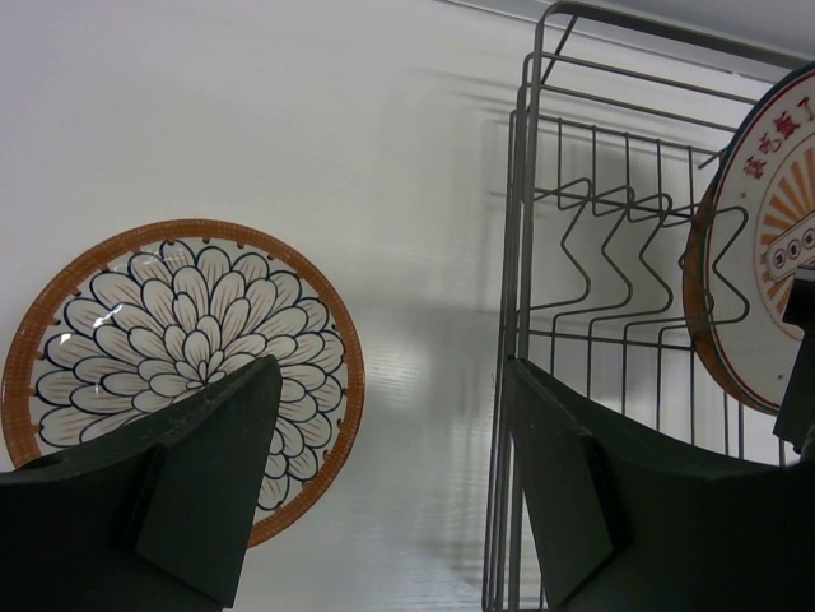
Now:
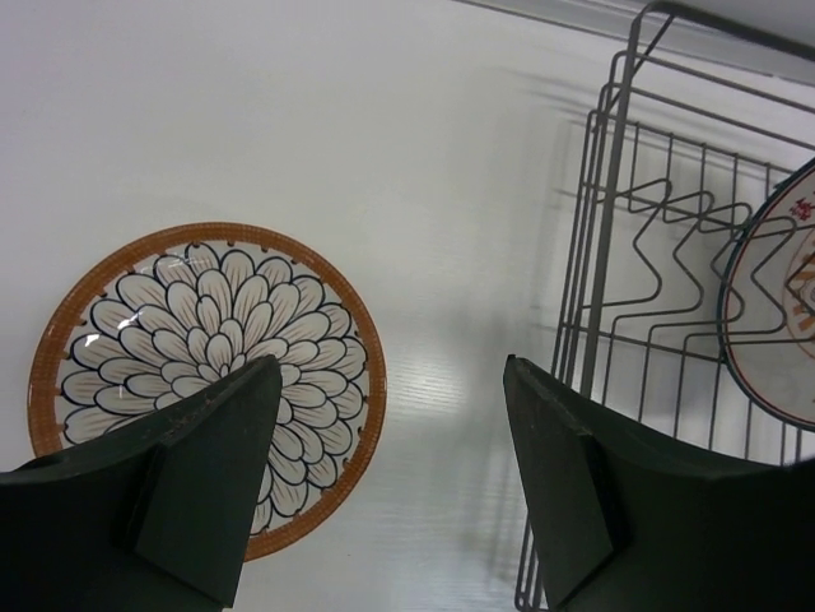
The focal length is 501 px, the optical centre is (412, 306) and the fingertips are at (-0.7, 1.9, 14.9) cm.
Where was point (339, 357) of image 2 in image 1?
[317, 351]
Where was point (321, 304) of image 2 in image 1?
[298, 299]
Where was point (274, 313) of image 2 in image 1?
[251, 308]
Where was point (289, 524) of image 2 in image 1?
[271, 517]
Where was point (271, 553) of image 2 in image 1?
[255, 546]
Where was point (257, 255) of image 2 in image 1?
[233, 251]
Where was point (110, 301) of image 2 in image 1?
[84, 300]
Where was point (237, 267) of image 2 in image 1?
[213, 263]
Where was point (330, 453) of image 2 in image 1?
[310, 445]
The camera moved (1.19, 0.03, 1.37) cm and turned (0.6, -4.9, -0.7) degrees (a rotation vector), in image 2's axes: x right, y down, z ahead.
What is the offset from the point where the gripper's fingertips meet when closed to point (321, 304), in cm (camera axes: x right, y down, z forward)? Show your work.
Same point in image 1: (298, 299)
Lens distortion: small
With the camera's turn undone = (298, 299) rotated by (-0.6, 4.9, 0.7) degrees = (342, 303)
Shift in x = 342 - 321 = 21 px
Pixels from centre = 342 - 412 = -70 px
Depth = (focal length × move right - pixels from centre × move ahead) / shift = (501 × 1.19 - (-70) × 1.37) / 21 = (596.19 - (-95.9)) / 21 = 692.09 / 21 = 33.0 cm
Right of the camera = (x - centre x) × depth / focal length = (321 - 412) × 33.0 / 501 = -6.0 cm
Down from the camera = (y - centre y) × depth / focal length = (304 - 306) × 33.0 / 501 = -0.1 cm
From the fingertips = (right, down, depth) - fingertips = (-6.0, -0.1, 33.0) - (-0.7, 1.9, 14.9) = (-5.3, -2.0, 18.1) cm
Between the fingers? no
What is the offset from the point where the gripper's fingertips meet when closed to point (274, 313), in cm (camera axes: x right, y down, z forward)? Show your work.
Same point in image 1: (251, 308)
Lens distortion: small
With the camera's turn undone = (251, 308) rotated by (-0.6, 4.9, 0.7) degrees = (297, 311)
Shift in x = 297 - 274 = 23 px
Pixels from centre = 297 - 412 = -115 px
Depth = (focal length × move right - pixels from centre × move ahead) / shift = (501 × 1.19 - (-115) × 1.37) / 23 = (596.19 - (-157.55)) / 23 = 753.74 / 23 = 32.8 cm
Right of the camera = (x - centre x) × depth / focal length = (274 - 412) × 32.8 / 501 = -9.0 cm
Down from the camera = (y - centre y) × depth / focal length = (313 - 306) × 32.8 / 501 = 0.5 cm
From the fingertips = (right, down, depth) - fingertips = (-9.0, 0.5, 32.8) - (-0.7, 1.9, 14.9) = (-8.3, -1.4, 17.9) cm
Between the fingers? no
